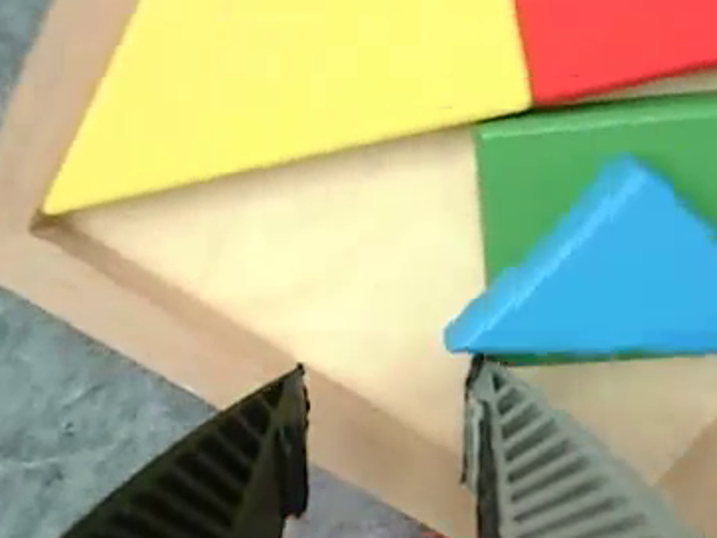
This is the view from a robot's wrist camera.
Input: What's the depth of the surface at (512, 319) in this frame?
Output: 0.121 meters
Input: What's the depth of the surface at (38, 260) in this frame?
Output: 0.129 meters
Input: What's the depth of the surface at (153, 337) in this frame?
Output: 0.132 meters
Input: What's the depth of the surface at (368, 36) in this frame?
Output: 0.112 meters
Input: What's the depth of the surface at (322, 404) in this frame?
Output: 0.135 meters
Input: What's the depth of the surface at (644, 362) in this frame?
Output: 0.134 meters
